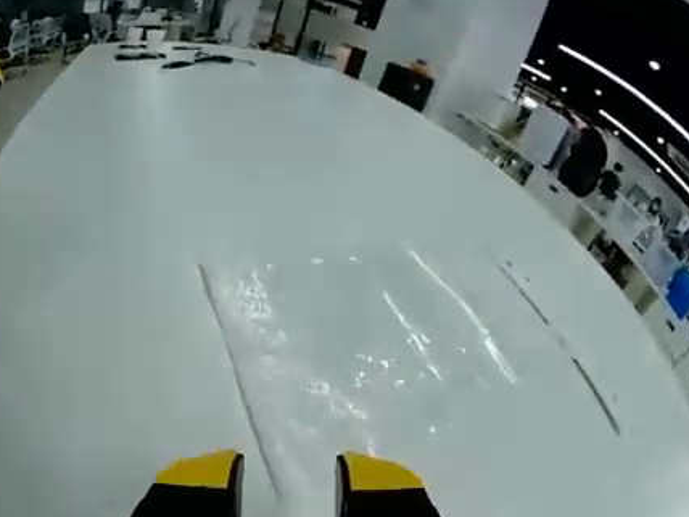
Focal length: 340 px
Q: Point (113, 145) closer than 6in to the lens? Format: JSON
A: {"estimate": false}
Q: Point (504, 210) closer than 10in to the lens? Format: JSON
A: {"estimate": false}
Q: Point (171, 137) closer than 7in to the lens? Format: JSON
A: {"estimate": false}
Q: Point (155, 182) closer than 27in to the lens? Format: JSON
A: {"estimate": true}
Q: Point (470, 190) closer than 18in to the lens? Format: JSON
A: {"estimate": false}
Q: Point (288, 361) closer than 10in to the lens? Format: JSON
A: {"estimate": true}
